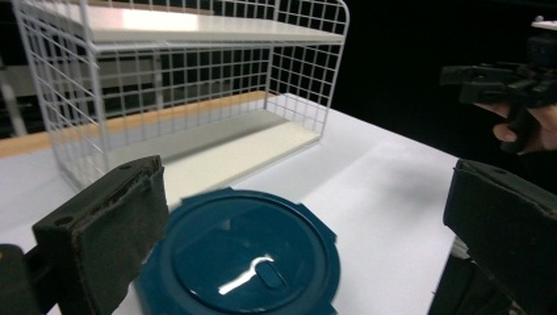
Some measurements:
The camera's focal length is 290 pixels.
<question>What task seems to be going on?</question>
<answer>The gripper seems to be reaching for or placing an item on the table near the rack.</answer>
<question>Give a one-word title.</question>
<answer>Tabletop</answer>
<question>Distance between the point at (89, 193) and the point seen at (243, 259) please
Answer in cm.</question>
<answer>roughly 15.8cm</answer>
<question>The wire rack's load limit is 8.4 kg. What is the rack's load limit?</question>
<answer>The rack's load limit is 8.4 kg.</answer>
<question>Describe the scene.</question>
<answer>A dark blue plastic item with a rounded top sits on a white table between two black gripper fingers. Behind it stands a white wire rack with pale shelves. The background is dark, and a hand holding a black device is visible at the right.</answer>
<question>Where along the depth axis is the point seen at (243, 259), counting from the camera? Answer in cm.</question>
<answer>roughly 20.8cm</answer>
